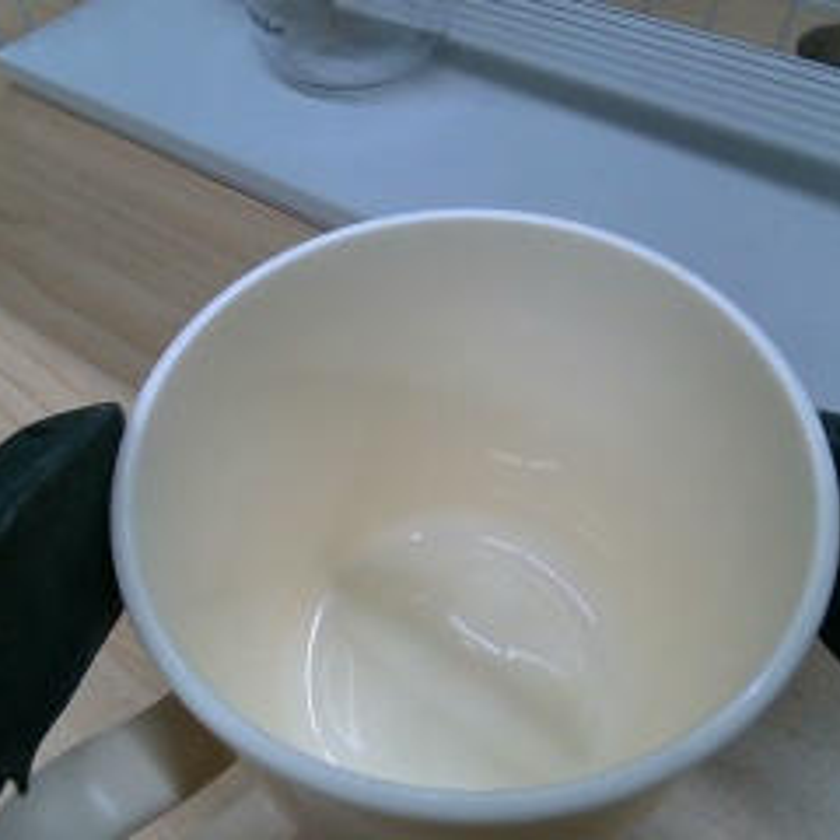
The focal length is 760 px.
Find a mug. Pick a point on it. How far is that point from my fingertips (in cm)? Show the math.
Where the fingertips would meet: pixel (453, 478), depth ≈ 11.2 cm
Mug: pixel (477, 435), depth ≈ 13.9 cm
Forward = object depth − fingertip depth = 13.9 − 11.2 = 2.7 cm
Right of the fingertips ≈ 0.7 cm
Down from the fingertips ≈ -0.6 cm
Distance = √(forward² + right² + down²) = √(2.7² + 0.7² + (-0.6)²) = 2.9 cm
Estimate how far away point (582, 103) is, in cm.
25.2
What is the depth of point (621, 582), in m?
0.131
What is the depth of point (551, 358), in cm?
12.2
